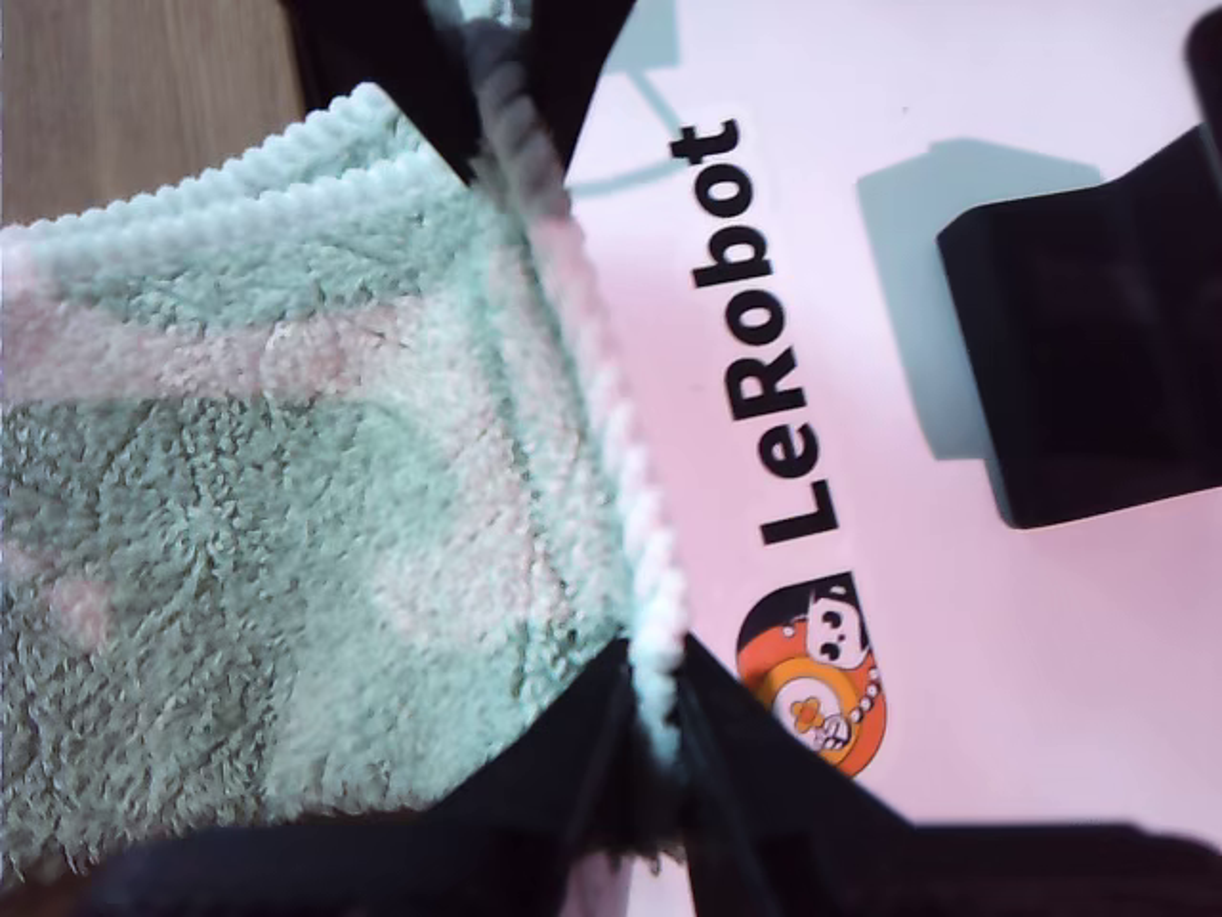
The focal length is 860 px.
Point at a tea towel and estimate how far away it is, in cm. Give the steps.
Pixel: (289, 497)
Edge pixels: (214, 168), (332, 811)
Apparent size = sqrt((332 - 214)**2 + (811 - 168)**2) = 654 px
True size ~ 14.2 cm
Distance = focal length * true size / apparent size = 860 * 14.2 / 654 = 18.7 cm
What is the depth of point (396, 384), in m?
0.186
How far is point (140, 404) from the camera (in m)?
0.187
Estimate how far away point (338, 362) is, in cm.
18.7
